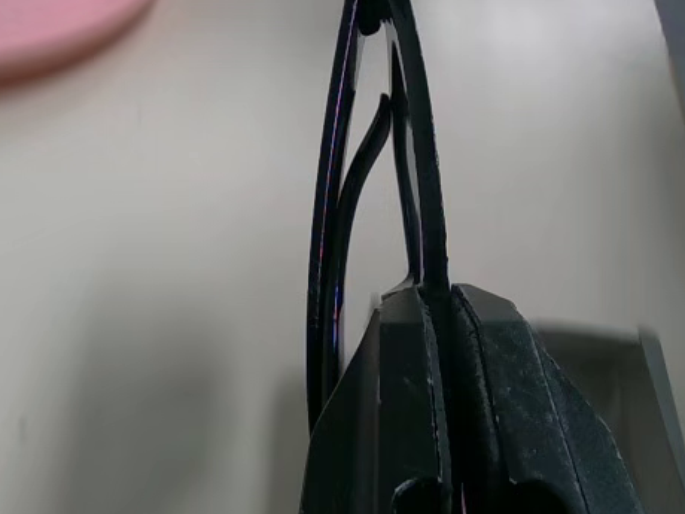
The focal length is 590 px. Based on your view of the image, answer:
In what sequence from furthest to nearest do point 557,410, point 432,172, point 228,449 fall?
1. point 228,449
2. point 432,172
3. point 557,410

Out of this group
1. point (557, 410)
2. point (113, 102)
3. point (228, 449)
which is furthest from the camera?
point (113, 102)

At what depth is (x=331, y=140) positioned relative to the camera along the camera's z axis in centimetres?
12.0

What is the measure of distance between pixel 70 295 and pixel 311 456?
0.600ft

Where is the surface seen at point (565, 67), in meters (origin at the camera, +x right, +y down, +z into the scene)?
(0.119, -0.101, 0.301)

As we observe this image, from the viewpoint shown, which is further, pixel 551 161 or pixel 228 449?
pixel 551 161

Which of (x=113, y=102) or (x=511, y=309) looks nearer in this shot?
(x=511, y=309)

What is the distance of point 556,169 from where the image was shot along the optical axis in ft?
0.88

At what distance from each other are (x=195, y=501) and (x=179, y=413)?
0.096ft

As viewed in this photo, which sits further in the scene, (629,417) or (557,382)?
(629,417)

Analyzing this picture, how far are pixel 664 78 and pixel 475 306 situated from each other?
29.5cm

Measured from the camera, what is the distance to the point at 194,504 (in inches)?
7.52

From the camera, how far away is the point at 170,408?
204 millimetres

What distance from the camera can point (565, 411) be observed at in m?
0.06

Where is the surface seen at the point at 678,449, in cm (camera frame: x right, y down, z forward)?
(12.0, 6.9, 20.2)

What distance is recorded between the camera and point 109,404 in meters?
0.20

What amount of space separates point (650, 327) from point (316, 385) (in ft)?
0.58

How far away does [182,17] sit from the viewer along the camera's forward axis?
288mm

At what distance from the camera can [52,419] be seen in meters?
0.20

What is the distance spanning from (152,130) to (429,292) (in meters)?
0.20

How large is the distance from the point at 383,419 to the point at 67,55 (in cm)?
26.3

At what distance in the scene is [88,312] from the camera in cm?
21.8

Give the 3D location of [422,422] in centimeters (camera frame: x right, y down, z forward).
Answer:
(0.9, 1.8, 6.2)
